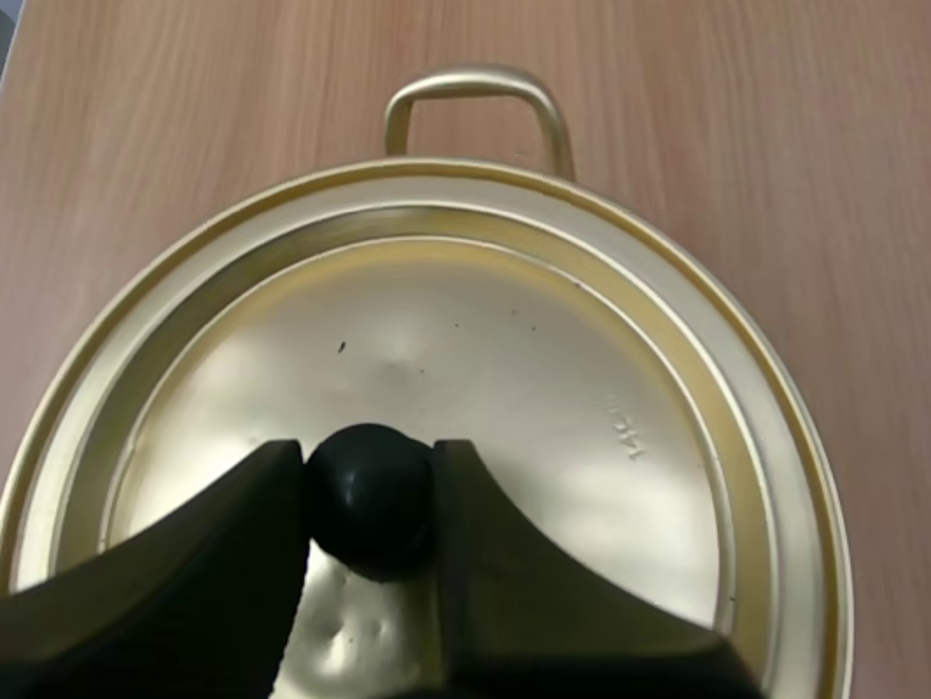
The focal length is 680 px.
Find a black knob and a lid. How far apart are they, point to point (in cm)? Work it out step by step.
Black knob: pixel (370, 480), depth ~ 11.2 cm
Lid: pixel (483, 303), depth ~ 15.6 cm
Difference across the image ~ 3.6 cm
Depth difference = 15.6 - 11.2 = 4.4 cm
Total distance = sqrt(difference across the image**2 + depth difference**2) = sqrt(3.6**2 + 4.4**2) = 5.7 cm
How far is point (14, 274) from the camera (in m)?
0.30
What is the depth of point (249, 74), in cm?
31.0
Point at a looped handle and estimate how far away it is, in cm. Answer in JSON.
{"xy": [459, 81], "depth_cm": 18.3}
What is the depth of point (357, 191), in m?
0.16
